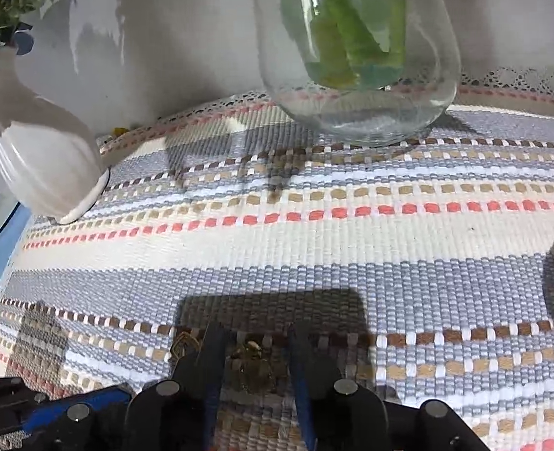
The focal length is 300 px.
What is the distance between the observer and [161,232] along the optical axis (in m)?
0.191

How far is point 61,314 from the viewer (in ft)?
0.572

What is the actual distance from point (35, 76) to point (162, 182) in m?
0.275

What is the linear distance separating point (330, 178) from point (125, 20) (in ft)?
0.823

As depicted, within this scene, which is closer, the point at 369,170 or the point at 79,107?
the point at 369,170

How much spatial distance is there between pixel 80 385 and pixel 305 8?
0.251m

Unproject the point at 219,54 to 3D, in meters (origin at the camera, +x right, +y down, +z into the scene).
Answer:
(-0.050, -0.163, 0.247)

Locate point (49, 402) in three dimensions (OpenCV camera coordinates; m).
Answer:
(-0.110, 0.083, 0.094)

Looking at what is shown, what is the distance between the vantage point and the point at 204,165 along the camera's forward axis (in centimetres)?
22.2

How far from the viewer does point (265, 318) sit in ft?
0.447

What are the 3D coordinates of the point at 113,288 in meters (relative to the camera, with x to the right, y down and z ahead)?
(-0.108, 0.040, 0.174)

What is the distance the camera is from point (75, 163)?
21.1 cm

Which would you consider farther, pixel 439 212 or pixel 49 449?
pixel 439 212

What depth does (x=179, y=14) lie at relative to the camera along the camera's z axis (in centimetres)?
21.4

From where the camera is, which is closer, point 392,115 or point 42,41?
point 392,115

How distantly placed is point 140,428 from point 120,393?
84 mm

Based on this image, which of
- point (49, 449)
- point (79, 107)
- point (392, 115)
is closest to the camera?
point (49, 449)

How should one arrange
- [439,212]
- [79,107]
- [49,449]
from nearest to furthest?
[49,449], [439,212], [79,107]

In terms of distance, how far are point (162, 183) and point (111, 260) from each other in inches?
2.88

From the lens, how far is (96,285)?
7.13 inches

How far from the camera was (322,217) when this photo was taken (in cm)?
16.2

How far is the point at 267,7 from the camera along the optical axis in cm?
13.8

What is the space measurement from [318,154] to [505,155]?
131 millimetres
